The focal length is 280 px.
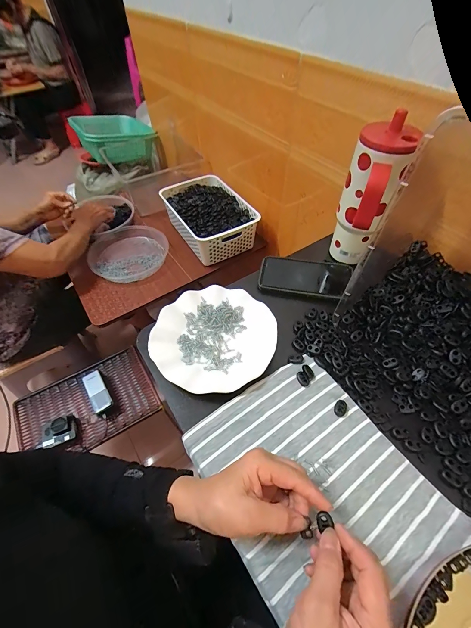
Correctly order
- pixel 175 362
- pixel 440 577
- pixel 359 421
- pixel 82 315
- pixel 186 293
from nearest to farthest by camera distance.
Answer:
pixel 440 577 → pixel 359 421 → pixel 175 362 → pixel 186 293 → pixel 82 315

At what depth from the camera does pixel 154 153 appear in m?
1.316

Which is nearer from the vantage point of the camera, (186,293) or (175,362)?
(175,362)

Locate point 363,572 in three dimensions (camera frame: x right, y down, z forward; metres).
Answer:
(0.104, 0.210, 0.230)

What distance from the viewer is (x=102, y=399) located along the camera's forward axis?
0.792 meters

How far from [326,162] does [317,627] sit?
0.733m

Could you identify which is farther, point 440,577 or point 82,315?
point 82,315

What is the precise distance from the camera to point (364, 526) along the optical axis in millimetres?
300

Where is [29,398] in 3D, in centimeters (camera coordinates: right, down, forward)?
(-61.5, 25.3, 84.7)

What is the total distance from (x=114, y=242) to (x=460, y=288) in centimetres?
91.1

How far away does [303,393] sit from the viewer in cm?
39.0

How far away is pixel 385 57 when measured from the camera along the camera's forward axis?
0.671 meters

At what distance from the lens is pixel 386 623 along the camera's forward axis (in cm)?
20.8

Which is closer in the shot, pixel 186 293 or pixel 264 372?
pixel 264 372

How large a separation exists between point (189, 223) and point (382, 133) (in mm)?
556

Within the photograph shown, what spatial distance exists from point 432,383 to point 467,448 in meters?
0.080

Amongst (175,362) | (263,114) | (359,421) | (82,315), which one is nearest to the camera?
(359,421)

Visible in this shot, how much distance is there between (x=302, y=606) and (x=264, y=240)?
83.2 cm

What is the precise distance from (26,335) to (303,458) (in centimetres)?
86.2

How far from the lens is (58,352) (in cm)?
96.8

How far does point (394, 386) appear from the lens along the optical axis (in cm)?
39.0

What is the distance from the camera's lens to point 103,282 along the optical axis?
0.817 meters

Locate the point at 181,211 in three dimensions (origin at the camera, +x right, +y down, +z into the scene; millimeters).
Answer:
(-165, -311, 859)
